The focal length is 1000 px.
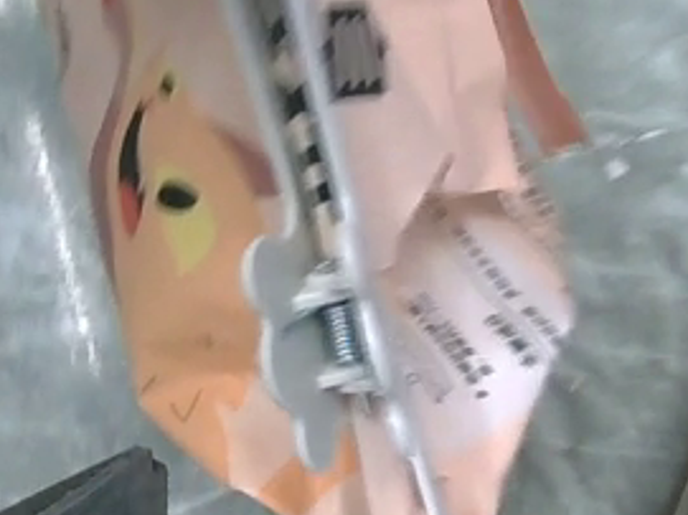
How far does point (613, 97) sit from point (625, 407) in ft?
0.36

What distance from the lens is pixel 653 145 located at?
35.0 centimetres

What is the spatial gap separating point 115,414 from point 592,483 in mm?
161

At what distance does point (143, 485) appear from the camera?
0.14 m

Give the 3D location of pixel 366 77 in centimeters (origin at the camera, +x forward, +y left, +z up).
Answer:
(19.9, -0.5, 3.5)

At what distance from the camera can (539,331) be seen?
0.25 metres

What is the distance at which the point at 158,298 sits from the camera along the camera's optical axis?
0.24m

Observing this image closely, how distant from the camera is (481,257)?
256 millimetres

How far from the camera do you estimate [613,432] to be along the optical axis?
0.33 m

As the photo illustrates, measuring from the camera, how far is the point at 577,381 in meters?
0.34

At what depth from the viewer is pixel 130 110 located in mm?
246

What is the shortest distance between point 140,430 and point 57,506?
22.1 centimetres

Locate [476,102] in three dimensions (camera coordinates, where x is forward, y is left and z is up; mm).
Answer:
(221, -29, 34)

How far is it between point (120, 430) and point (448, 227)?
14.5 centimetres

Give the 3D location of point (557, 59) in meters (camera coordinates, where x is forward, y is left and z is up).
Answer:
(0.355, -0.076, 0.070)

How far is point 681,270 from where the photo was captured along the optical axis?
1.122 ft
